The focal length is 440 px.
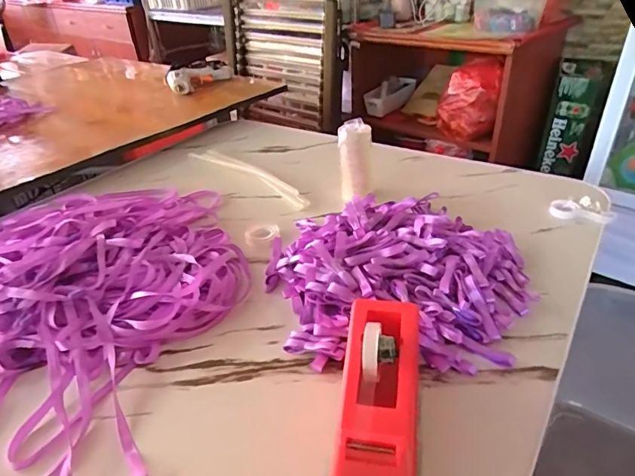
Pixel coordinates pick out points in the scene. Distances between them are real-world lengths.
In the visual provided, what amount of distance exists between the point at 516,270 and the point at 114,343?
1.463 feet

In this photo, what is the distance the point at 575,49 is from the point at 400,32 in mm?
720

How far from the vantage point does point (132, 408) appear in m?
0.401

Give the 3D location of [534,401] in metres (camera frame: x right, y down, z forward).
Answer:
(0.188, 0.142, 0.384)

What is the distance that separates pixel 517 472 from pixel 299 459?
168 millimetres

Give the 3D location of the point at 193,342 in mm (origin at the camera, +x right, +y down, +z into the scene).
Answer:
(-130, 109, 464)

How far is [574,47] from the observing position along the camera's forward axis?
1.737 meters

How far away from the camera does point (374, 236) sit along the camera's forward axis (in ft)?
1.727

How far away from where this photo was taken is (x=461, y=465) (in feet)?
1.138

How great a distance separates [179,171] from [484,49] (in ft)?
3.480

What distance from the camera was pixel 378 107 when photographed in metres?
1.835

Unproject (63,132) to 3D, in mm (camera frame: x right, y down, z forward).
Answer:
(-581, -242, 1014)

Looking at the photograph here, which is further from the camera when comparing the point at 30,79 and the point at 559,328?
the point at 30,79

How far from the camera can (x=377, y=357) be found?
347 mm

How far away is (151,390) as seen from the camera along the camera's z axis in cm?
41.6

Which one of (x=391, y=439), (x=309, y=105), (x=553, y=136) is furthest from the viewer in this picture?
(x=309, y=105)

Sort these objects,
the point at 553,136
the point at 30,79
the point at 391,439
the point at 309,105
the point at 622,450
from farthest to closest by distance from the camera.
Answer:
1. the point at 309,105
2. the point at 553,136
3. the point at 30,79
4. the point at 622,450
5. the point at 391,439

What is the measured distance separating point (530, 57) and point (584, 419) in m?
1.106

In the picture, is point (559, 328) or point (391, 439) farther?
point (559, 328)

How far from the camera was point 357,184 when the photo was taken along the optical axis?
692 millimetres

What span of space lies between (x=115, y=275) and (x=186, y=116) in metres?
0.731

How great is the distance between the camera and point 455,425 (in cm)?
37.3

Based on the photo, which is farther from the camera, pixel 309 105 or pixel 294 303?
pixel 309 105
